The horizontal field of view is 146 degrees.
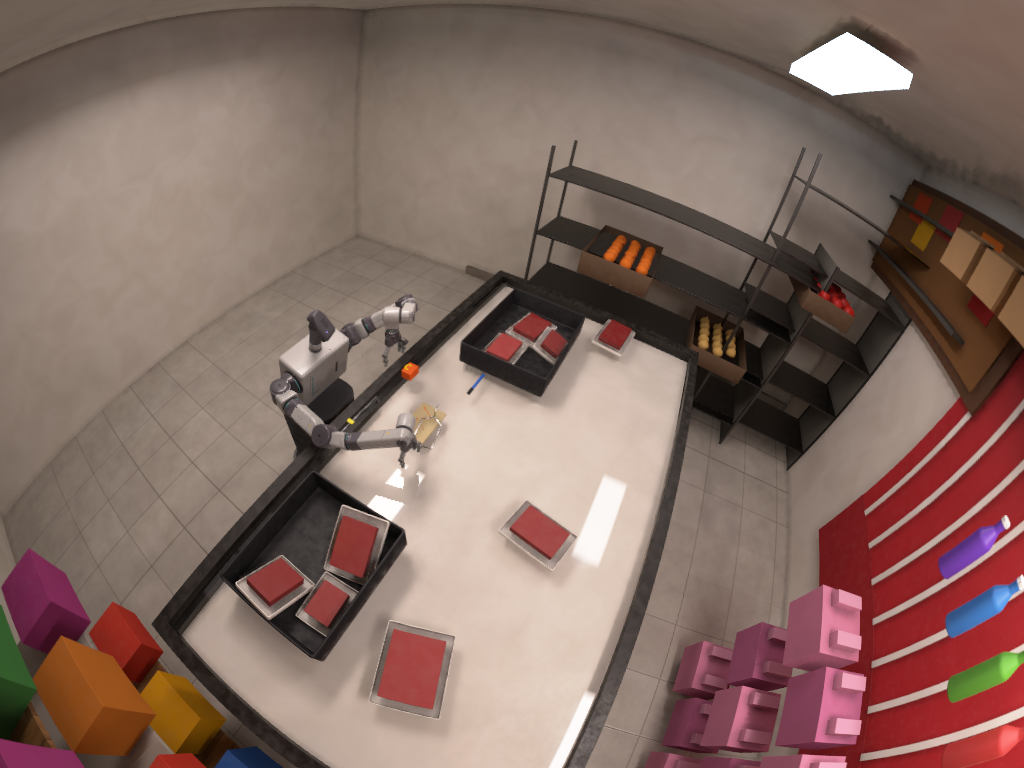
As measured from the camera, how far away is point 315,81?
312.3cm

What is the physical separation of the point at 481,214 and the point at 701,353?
9.207 ft

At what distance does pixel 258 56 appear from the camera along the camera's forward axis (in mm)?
2346

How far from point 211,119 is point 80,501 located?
3490 mm

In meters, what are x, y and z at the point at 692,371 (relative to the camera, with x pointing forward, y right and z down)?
(2.522, 1.219, -0.084)

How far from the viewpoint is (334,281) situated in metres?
4.26

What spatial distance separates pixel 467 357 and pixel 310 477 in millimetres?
1085

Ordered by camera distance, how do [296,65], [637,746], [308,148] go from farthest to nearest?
[308,148] → [296,65] → [637,746]

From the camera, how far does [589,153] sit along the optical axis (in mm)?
3310

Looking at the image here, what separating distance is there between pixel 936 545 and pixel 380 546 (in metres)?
2.71

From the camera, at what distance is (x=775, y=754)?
1.32 metres

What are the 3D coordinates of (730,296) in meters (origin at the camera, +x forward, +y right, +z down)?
(2.864, 1.769, -0.708)

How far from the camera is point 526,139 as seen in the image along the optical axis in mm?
3465

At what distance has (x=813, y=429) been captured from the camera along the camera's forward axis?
306.1cm

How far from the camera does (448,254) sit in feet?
15.56

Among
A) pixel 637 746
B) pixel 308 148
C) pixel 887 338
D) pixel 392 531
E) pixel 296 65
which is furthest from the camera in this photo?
pixel 308 148

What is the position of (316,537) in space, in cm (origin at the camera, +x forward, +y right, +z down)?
(139.7, -78.4, 61.5)

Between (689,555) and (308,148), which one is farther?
(308,148)

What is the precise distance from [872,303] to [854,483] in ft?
4.44

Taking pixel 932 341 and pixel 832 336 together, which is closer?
pixel 932 341

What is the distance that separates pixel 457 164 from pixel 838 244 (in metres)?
3.98

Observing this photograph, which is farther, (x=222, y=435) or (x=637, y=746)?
(x=222, y=435)

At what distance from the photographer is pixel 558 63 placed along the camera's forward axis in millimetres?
2843
